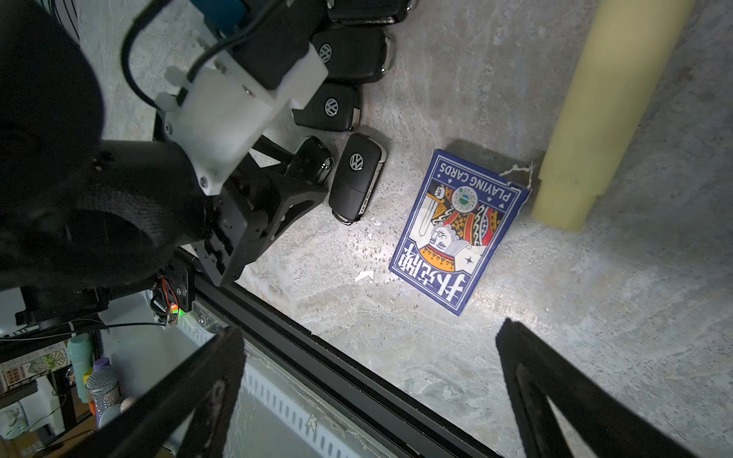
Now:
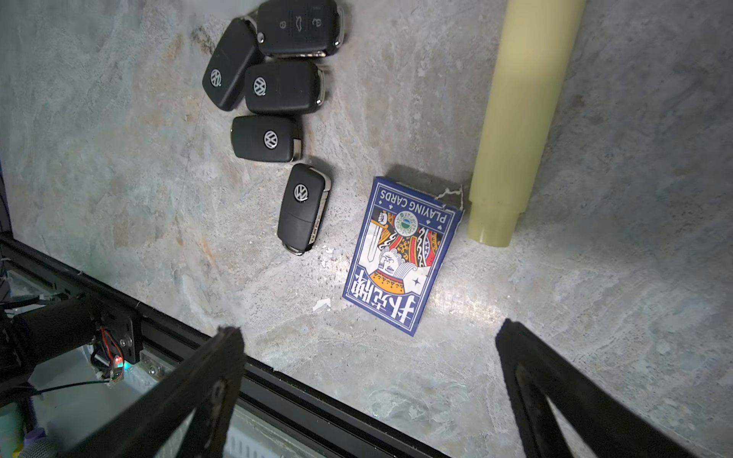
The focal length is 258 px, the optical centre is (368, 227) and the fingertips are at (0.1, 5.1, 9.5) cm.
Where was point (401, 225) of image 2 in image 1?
[459, 200]
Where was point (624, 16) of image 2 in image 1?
out of view
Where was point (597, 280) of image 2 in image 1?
[680, 280]
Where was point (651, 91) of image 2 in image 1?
out of view
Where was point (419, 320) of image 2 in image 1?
[467, 300]
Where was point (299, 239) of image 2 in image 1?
[349, 208]
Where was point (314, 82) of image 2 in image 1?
[381, 49]
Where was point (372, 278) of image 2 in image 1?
[421, 252]
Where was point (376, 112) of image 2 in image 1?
[441, 83]
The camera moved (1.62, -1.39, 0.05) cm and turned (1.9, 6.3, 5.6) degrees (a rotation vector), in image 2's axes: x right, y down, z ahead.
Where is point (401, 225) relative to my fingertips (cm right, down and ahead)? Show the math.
Same point in image 1: (459, 200)
Lens distortion: small
Without the rotation = (459, 200) rotated by (-1.9, -6.3, -5.6) degrees = (425, 202)
Shift in x = 425 - 401 = 24 px
Pixels from centre = 425 - 368 = 57 px
Depth = (focal length * move right - pixels from centre * move ahead) / shift = (258 * 1.62 - 57 * 0.05) / 24 = (417.96 - 2.85) / 24 = 415.11 / 24 = 17.3 cm
Right of the camera = (x - centre x) * depth / focal length = (401 - 368) * 17.3 / 258 = 2.2 cm
Down from the camera = (y - centre y) * depth / focal length = (225 - 227) * 17.3 / 258 = -0.1 cm
Offset = (right, down, depth) - fingertips = (2.2, -0.1, 17.3) - (0.1, 5.1, 9.5) = (2.1, -5.2, 7.8) cm
Between the fingers? no
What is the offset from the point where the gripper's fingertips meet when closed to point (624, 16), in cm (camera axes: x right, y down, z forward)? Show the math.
Same point in image 1: out of view, so can't triangulate
Depth by eye ≈ 13.8 cm
Right of the camera ≈ 13.7 cm
Down from the camera ≈ -10.6 cm
Offset = (right, down, depth) - fingertips = (13.7, -10.6, 13.8) - (0.1, 5.1, 9.5) = (13.6, -15.7, 4.3) cm
Between the fingers? no
